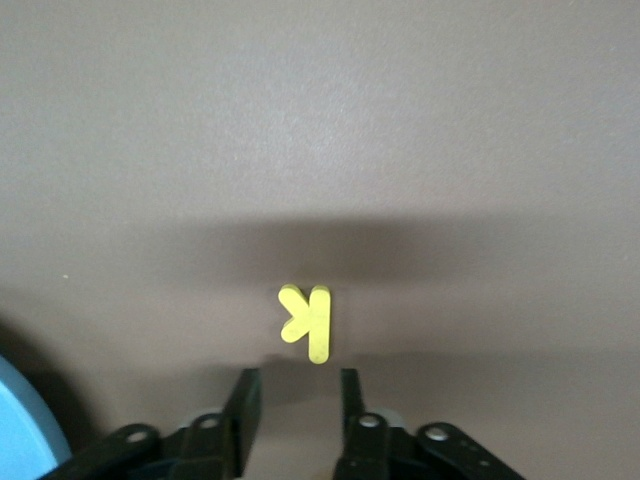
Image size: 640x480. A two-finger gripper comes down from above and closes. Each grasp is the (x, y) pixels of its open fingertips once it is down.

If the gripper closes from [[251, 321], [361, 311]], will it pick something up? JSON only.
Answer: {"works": true}

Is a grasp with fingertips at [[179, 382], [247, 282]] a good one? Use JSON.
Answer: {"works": false, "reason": "misses"}

